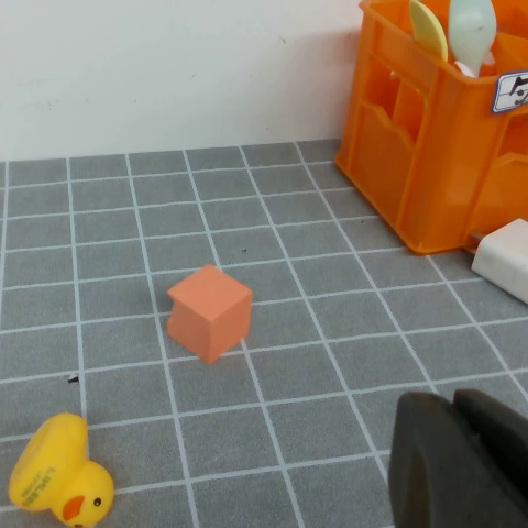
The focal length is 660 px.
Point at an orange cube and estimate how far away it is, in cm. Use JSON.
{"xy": [210, 310], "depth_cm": 37.6}
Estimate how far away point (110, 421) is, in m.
0.362
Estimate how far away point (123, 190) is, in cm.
53.5
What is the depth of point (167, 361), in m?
0.396
